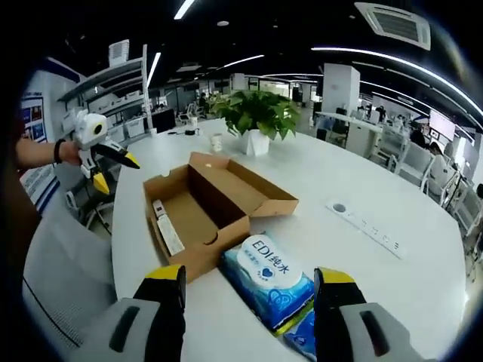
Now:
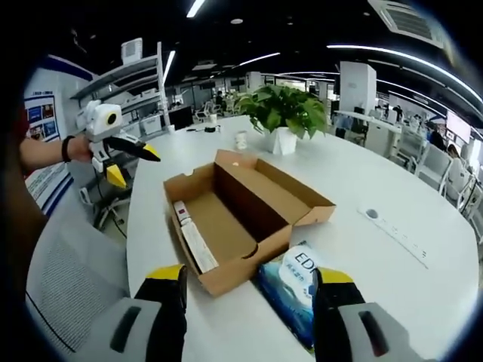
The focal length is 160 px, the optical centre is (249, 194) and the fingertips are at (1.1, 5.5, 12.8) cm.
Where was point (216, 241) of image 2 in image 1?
[186, 232]
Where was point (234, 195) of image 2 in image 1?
[205, 194]
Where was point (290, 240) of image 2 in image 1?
[251, 230]
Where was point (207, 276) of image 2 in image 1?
[175, 258]
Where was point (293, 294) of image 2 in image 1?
[248, 276]
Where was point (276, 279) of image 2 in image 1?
[235, 263]
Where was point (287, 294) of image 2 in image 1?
[244, 276]
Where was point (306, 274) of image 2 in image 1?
[261, 259]
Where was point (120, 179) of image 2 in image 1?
[104, 186]
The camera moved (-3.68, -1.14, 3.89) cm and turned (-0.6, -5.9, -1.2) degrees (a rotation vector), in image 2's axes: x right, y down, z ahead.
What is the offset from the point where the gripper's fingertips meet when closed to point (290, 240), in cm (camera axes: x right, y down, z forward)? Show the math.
Match in image 1: (251, 230)
Lens distortion: too large to triangulate
Depth ~ 31.0 cm
Right of the camera ~ 8.5 cm
Down from the camera ~ 9.6 cm
Offset = (right, down, depth) - fingertips = (8.5, 9.6, 31.0) - (1.1, 5.5, 12.8) = (7.4, 4.1, 18.2) cm
Between the fingers? no
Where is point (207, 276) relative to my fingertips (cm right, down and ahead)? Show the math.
Match in image 1: (175, 258)
Lens distortion: large, but it has little effect on this depth
Corrected for the turn = (175, 258) rotated by (0.6, 5.9, 1.2) degrees = (193, 252)
Disparity in y = 252 - 276 = -24 px
Pixels from centre = 252 - 194 = 58 px
Depth = (focal length * move down - pixels from centre * move ahead) / disparity = (160 * (-1.14) - 58 * 3.89) / (-24) = (-182.4 - 225.62) / (-24) = -408.02 / (-24) = 17.0 cm
Right of the camera ~ -5.0 cm
Down from the camera ~ 9.9 cm
Offset = (right, down, depth) - fingertips = (-5.0, 9.9, 17.0) - (1.1, 5.5, 12.8) = (-6.1, 4.4, 4.2) cm
Between the fingers? no
